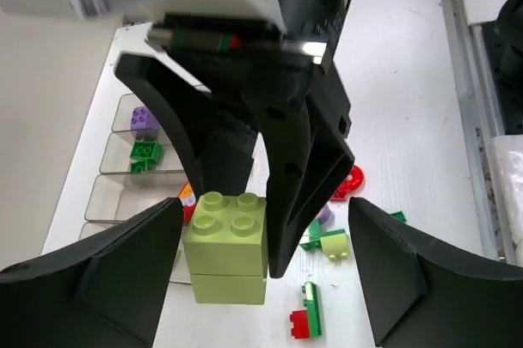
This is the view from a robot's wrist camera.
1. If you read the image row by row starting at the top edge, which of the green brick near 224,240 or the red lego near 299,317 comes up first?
The green brick
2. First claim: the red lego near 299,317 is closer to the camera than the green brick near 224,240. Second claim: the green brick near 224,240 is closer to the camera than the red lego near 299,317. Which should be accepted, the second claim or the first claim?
The second claim
